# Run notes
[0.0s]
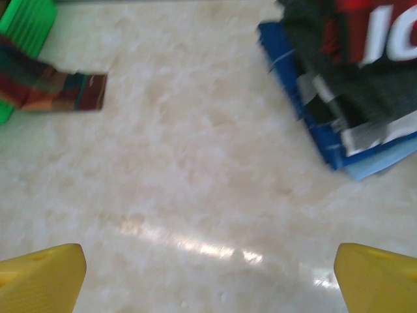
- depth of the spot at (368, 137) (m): 0.258
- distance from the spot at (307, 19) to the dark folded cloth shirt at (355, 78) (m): 0.086
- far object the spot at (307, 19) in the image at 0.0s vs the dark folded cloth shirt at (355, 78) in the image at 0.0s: spot at (307, 19) in the image at 0.0s
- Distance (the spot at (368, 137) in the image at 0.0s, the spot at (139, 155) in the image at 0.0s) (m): 0.307
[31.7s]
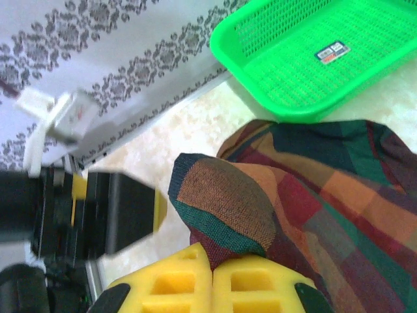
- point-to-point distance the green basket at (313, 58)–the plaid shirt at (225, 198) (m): 0.489
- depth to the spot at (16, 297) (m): 0.301
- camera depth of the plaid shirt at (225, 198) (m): 0.081
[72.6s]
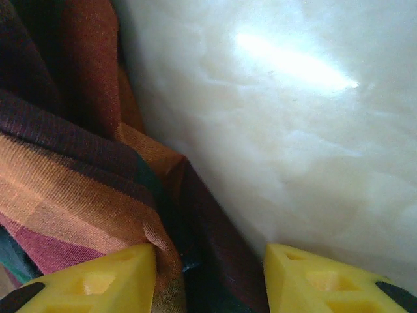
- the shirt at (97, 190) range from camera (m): 0.079
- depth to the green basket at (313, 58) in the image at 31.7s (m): 0.482
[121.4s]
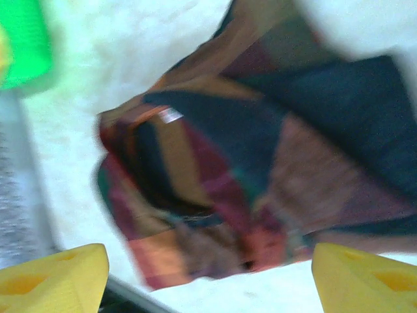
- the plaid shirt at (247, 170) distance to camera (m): 0.164
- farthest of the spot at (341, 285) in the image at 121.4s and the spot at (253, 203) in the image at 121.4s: spot at (253, 203) in the image at 121.4s
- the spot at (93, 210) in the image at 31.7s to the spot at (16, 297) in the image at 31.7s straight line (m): 0.231
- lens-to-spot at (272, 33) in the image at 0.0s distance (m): 0.335
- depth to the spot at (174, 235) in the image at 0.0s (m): 0.349
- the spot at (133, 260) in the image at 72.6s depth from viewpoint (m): 0.076
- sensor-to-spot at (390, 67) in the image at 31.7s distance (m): 0.350
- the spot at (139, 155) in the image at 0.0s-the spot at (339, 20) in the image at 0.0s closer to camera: spot at (339, 20) in the image at 0.0s
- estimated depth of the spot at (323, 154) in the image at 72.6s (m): 0.078
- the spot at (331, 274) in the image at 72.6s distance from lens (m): 0.070
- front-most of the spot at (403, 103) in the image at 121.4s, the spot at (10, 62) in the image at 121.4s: spot at (403, 103) in the image at 121.4s
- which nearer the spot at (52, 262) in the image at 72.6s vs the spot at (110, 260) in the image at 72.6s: spot at (110, 260) in the image at 72.6s
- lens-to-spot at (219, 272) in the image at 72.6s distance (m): 0.095
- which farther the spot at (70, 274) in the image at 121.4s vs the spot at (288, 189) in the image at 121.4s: spot at (288, 189) in the image at 121.4s
